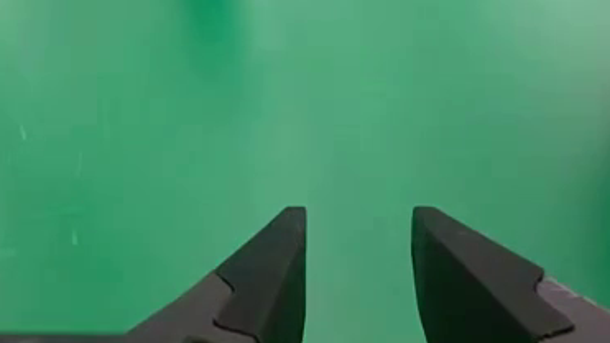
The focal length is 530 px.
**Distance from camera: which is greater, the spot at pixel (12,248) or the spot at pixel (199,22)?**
The spot at pixel (199,22)

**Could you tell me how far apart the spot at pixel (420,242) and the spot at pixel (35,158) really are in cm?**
Approximately 22.3 cm

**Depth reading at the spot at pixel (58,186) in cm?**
Approximately 24.7 cm

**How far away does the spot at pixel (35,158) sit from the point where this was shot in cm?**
Approximately 26.1 cm

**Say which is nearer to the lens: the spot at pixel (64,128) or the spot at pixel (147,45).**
The spot at pixel (64,128)

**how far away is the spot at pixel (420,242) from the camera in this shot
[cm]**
Approximately 10.1 cm

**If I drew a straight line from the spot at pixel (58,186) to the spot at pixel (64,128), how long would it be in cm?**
Approximately 4.3 cm

